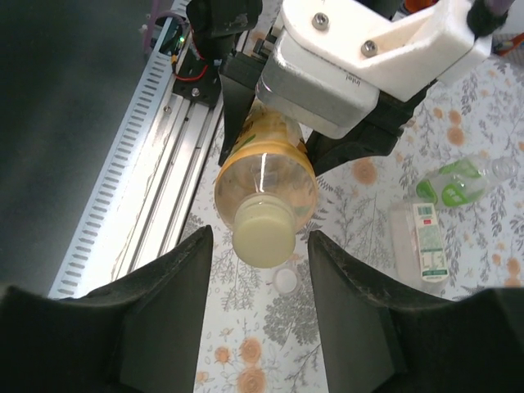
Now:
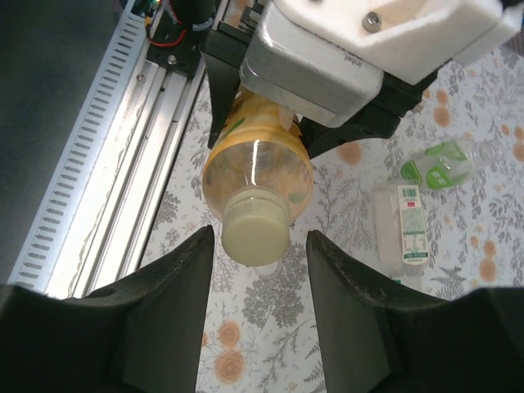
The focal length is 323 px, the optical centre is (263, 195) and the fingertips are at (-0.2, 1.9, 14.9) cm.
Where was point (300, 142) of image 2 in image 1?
[306, 157]
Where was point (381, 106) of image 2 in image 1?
[380, 123]
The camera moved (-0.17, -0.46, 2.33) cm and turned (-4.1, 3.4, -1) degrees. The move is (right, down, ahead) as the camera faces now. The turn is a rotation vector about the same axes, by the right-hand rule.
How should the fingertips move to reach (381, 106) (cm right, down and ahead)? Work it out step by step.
Match in image 1: (380, 123)
Lens distortion: too large to triangulate
Depth ≈ 15.7 cm
Right of the camera = (x - centre x) × depth / focal length = (381 - 263) × 15.7 / 323 = 5.7 cm
Down from the camera = (y - centre y) × depth / focal length = (106 - 195) × 15.7 / 323 = -4.3 cm
From the fingertips = (right, down, depth) - fingertips = (5.7, -4.3, 15.7) - (-0.2, 1.9, 14.9) = (5.9, -6.2, 0.8) cm
Between the fingers? no
